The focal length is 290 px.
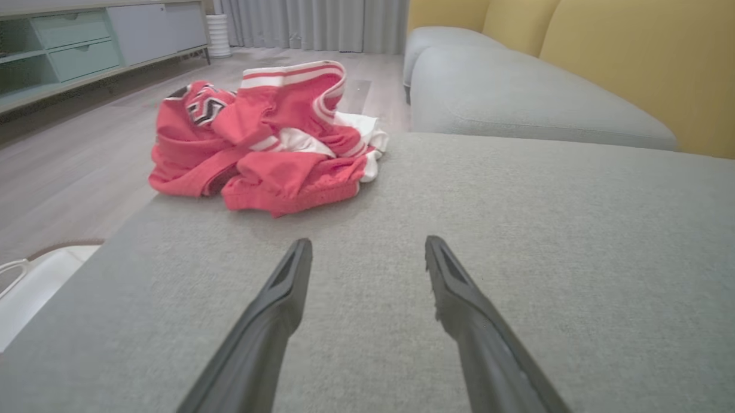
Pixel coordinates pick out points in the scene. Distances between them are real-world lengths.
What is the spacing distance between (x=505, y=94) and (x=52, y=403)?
2.783ft

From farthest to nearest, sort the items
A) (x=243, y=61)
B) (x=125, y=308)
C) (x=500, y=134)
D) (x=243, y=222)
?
(x=243, y=61) → (x=500, y=134) → (x=243, y=222) → (x=125, y=308)

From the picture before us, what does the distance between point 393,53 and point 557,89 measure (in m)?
3.118

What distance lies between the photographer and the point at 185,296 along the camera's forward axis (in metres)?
0.201

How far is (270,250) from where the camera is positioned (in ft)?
0.767

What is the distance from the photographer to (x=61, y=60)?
140.0cm

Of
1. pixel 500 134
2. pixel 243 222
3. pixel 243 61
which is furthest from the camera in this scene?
pixel 243 61

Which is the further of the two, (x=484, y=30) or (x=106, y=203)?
(x=484, y=30)

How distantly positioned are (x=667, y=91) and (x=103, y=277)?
45.82 inches

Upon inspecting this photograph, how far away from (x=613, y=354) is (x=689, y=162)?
41.1 centimetres

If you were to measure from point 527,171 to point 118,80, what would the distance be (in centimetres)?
282.6

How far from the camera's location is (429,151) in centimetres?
38.8

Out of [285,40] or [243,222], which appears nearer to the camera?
[243,222]

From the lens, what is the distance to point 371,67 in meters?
2.784

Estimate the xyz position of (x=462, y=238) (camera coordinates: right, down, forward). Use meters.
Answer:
(0.080, 0.027, 0.244)

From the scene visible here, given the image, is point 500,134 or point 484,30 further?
point 484,30

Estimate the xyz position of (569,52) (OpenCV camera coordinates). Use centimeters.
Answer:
(83.9, -64.2, 121.1)

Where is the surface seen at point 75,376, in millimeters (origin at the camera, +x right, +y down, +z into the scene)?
(-171, 99, 156)

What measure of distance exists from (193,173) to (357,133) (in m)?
0.166

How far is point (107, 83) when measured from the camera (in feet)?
6.283

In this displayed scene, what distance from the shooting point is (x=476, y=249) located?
9.26 inches

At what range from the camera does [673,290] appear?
8.04 inches

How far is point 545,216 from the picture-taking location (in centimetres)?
26.8
